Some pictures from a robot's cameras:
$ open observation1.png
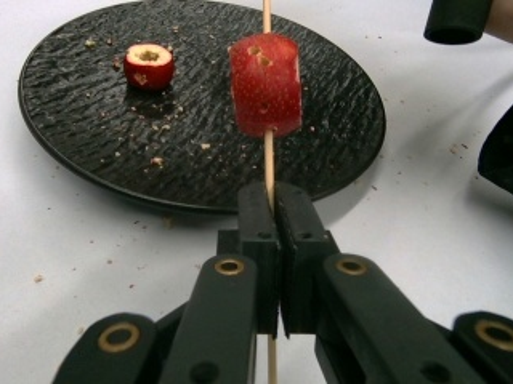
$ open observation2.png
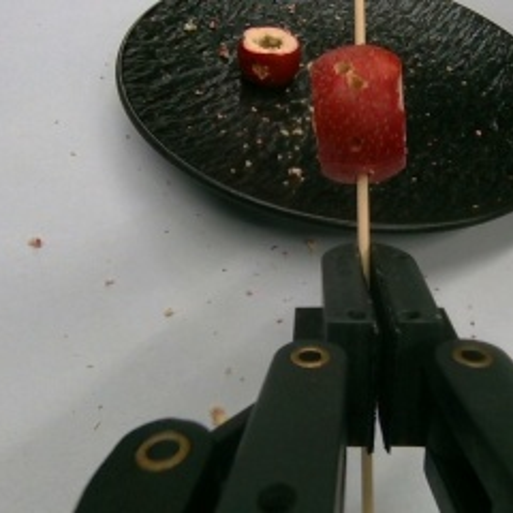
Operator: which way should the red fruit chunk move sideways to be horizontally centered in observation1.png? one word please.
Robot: right
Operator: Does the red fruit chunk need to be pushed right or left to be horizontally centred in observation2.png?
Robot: left
